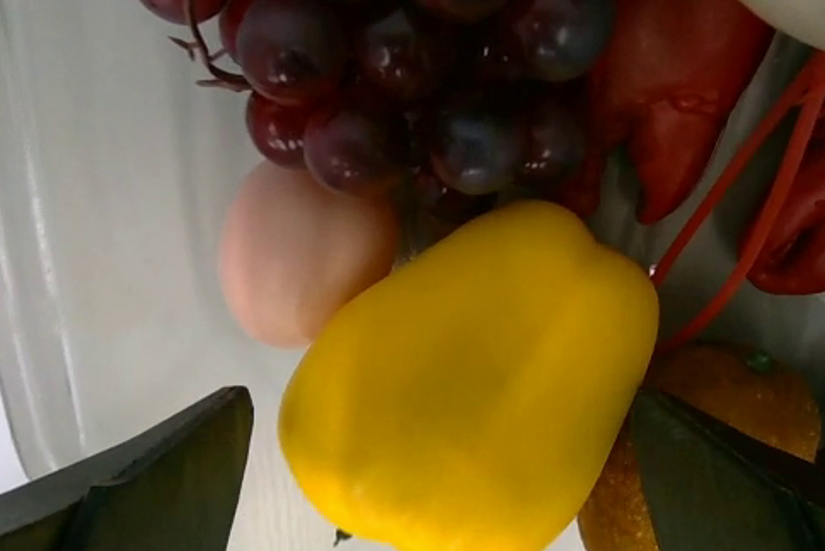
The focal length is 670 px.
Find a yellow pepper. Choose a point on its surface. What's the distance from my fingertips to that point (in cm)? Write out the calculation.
Where the fingertips would meet: at (438, 405), depth ~ 14.9 cm
Yellow pepper: at (457, 405), depth ~ 13.6 cm
Forward = object depth - fingertip depth = 13.6 - 14.9 = -1.3 cm
Right of the fingertips ~ 0.4 cm
Down from the fingertips ~ -0.2 cm
Straight-line distance = sqrt(forward**2 + right**2 + down**2) = sqrt((-1.3)**2 + 0.4**2 + (-0.2)**2) = 1.4 cm
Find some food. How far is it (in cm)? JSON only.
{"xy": [759, 396], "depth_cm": 15.0}
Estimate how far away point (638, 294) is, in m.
0.143
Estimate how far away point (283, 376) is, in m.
0.244
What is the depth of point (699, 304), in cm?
18.3
